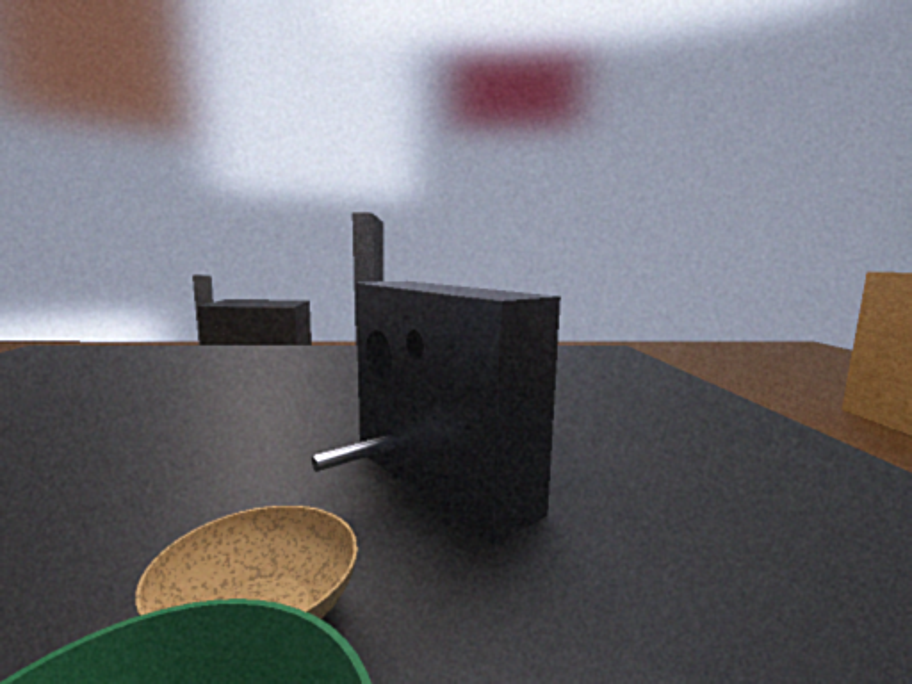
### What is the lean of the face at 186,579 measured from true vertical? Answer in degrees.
44

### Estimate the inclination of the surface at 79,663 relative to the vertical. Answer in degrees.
19

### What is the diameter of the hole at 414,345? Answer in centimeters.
2.2

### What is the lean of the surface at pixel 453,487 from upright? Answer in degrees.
0

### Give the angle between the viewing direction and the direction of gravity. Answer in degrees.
79

